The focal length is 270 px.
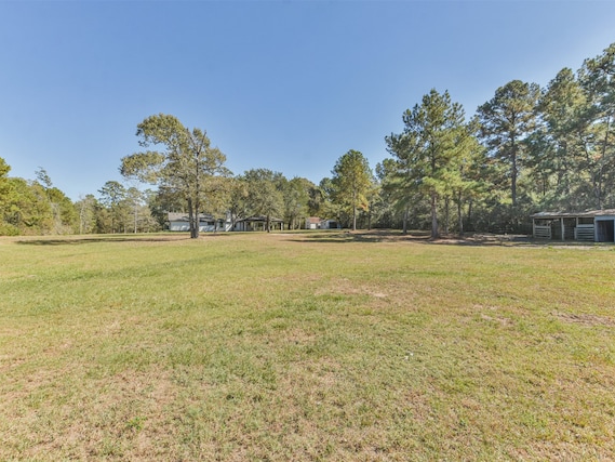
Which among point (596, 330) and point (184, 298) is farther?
point (184, 298)

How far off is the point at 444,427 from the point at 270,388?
1.71 m

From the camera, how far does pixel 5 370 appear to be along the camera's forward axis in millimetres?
3322

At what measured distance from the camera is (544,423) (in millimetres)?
2341

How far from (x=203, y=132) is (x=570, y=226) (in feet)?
113

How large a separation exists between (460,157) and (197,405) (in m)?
25.4

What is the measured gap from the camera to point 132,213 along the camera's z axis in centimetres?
5352

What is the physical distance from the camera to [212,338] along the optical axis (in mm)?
4171

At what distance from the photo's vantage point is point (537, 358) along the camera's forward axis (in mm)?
3407

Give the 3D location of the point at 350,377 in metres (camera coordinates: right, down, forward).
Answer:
(0.51, 1.71, 3.12)

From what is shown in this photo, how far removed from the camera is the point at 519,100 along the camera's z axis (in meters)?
27.7

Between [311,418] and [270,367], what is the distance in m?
1.01

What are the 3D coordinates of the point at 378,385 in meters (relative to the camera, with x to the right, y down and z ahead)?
(0.79, 1.71, 2.94)

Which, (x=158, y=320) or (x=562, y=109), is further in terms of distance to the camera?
(x=562, y=109)

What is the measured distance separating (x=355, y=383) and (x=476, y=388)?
1.28 meters

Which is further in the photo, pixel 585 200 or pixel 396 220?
pixel 396 220

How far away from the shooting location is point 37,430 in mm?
2351

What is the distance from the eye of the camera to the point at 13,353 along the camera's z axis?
3758 mm

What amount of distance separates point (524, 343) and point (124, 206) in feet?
210

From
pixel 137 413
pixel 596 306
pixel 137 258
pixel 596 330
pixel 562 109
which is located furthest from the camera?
pixel 562 109

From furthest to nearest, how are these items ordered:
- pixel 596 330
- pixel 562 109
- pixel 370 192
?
pixel 370 192 > pixel 562 109 > pixel 596 330

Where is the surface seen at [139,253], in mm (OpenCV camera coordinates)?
(-9125, 1244, 14609)

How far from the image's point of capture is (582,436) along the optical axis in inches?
85.7
